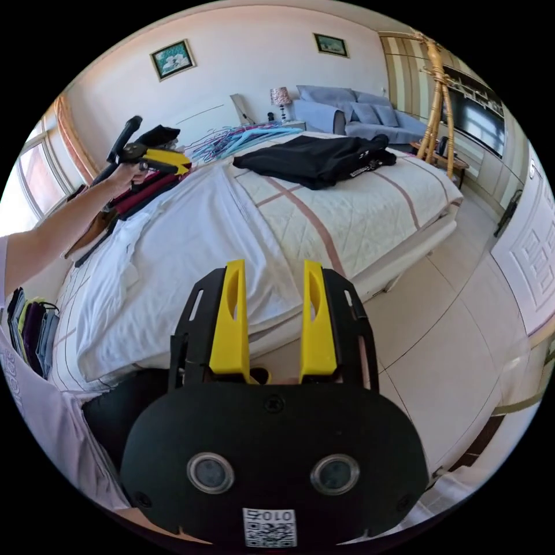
Along the camera's viewing axis, pixel (410,234) is 24 centimetres out.
The image puts pixel (225,326) at a depth of 7 centimetres.
Pixel (207,229) sits 27 centimetres from the camera.
The range from the camera to pixel (387,310) is 75 centimetres.
The distance from the camera to pixel (336,265) is 23 centimetres.
The distance from the camera to pixel (361,178) is 26 centimetres.
From the viewpoint of this photo, pixel (389,186) is 24 centimetres away.
